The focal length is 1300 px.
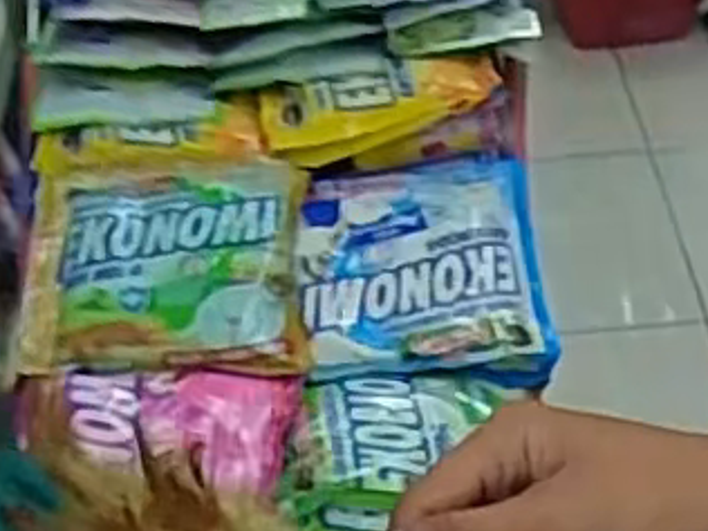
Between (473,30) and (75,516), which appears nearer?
(75,516)

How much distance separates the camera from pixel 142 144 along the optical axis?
0.945 metres

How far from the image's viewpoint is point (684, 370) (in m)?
2.021

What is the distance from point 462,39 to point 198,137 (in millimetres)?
205

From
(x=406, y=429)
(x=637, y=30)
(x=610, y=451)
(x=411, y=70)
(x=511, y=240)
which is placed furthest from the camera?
(x=637, y=30)

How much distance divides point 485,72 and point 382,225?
0.149m

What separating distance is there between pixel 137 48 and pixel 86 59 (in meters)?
0.039

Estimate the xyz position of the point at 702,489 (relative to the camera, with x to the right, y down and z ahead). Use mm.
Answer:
(109, 70, 402)

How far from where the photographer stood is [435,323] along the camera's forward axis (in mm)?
816

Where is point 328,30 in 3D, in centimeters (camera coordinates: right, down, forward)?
(-1.9, -17.2, 95.2)

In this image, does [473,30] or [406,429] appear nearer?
[406,429]

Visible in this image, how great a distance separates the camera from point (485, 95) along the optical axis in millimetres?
926

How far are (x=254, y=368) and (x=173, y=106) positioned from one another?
255mm

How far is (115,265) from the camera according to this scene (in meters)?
0.836

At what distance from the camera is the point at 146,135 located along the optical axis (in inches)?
37.46

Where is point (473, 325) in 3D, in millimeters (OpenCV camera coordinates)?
(75, 38, 810)

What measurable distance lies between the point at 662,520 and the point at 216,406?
408 millimetres

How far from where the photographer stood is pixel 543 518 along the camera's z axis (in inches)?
15.60

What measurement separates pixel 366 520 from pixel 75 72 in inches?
16.82

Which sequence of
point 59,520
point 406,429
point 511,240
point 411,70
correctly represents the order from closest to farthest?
point 59,520, point 406,429, point 511,240, point 411,70

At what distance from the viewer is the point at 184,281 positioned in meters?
0.822

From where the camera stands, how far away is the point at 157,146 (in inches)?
37.09
